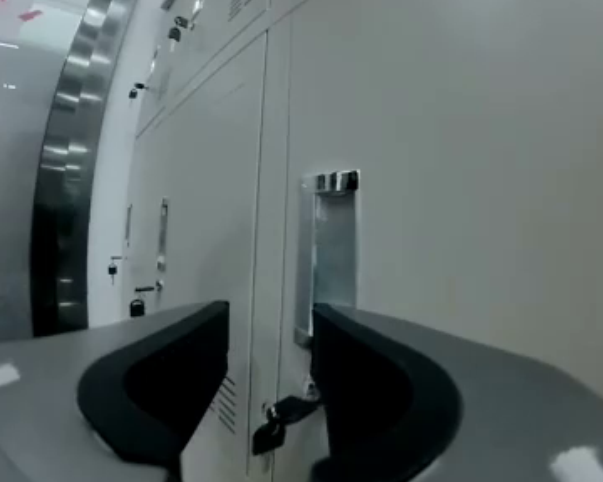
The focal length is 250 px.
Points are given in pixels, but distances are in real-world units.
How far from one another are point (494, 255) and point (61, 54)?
3.807 feet

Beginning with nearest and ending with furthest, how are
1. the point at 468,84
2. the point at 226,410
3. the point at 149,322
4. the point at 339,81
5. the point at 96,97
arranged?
the point at 149,322 < the point at 468,84 < the point at 339,81 < the point at 226,410 < the point at 96,97

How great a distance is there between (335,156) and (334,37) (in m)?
0.091

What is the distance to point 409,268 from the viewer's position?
0.123 meters

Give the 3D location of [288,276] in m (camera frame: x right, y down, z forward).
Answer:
(-0.009, 0.025, 0.180)

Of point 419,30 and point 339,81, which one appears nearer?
point 419,30

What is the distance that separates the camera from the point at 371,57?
0.417 feet

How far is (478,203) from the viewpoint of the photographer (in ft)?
0.327

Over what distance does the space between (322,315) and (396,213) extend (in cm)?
6.5

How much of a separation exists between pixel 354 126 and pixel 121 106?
79.6 centimetres

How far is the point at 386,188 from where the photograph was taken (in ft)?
0.424

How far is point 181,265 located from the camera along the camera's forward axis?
0.315 metres

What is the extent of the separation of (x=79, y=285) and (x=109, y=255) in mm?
137

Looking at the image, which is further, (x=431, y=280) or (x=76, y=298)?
(x=76, y=298)

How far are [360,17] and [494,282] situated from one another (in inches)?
6.80

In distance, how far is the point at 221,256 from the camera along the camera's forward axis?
242 mm

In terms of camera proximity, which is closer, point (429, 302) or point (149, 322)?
point (149, 322)

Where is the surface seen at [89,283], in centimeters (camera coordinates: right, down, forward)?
(-61.1, 15.2, 60.6)

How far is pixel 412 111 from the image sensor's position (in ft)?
0.378

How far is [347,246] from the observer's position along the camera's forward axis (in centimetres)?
14.7

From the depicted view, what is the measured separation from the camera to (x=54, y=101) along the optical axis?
1.655 feet

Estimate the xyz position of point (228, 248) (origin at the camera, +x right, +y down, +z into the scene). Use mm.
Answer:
(-68, 8, 233)

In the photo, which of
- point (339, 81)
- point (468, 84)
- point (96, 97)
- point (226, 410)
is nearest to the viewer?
point (468, 84)
